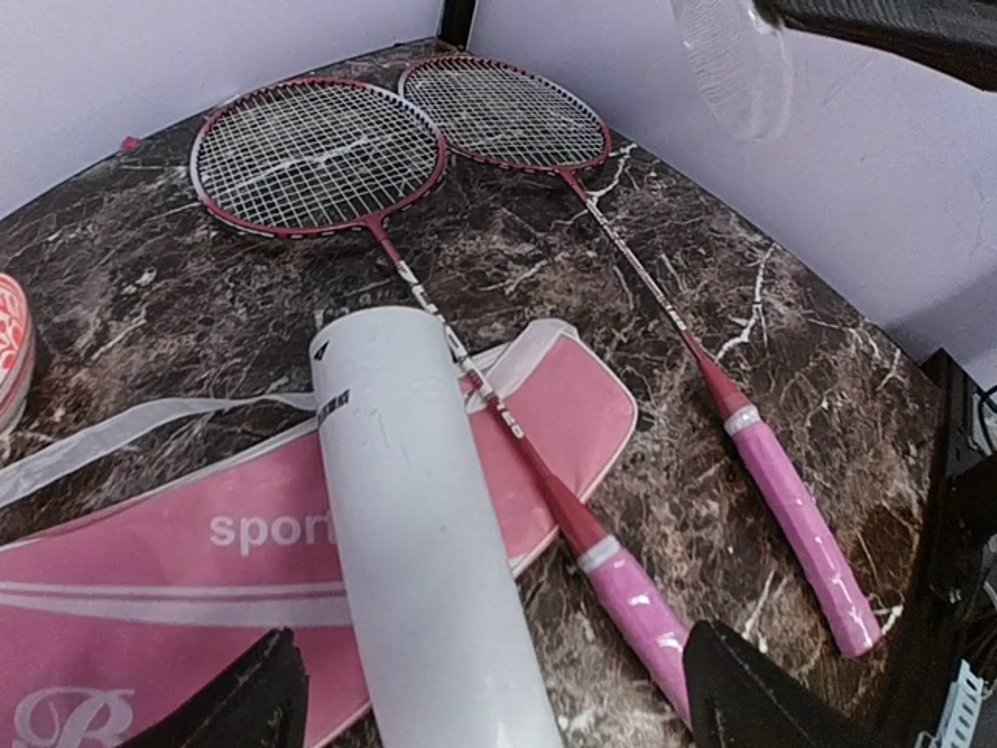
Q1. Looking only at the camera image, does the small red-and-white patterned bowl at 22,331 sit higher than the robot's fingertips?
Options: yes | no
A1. yes

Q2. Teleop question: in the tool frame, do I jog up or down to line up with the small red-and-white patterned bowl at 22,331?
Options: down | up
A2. up

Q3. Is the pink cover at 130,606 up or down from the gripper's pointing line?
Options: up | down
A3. down

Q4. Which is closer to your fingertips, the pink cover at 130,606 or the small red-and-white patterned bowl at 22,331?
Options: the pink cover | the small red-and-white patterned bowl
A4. the pink cover

